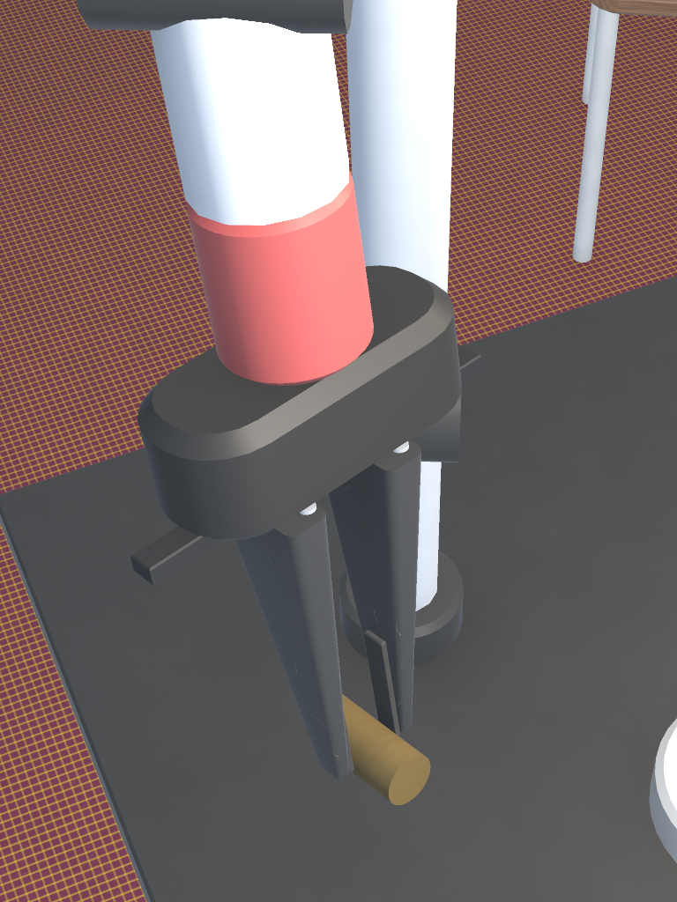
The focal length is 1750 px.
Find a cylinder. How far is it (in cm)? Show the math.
Location: (383, 757)
Edge pixels: (357, 774), (390, 730)
Span in pixels = √((390 - 357)² + (774 - 730)²) = 55 px
Physical span ≈ 1.7 cm
Depth = focal length · physical span / span in pixels = 1750 · 1.7 / 55 = 54.1 cm
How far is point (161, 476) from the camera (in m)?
0.450
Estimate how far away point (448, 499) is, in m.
1.076
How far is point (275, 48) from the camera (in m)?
0.389
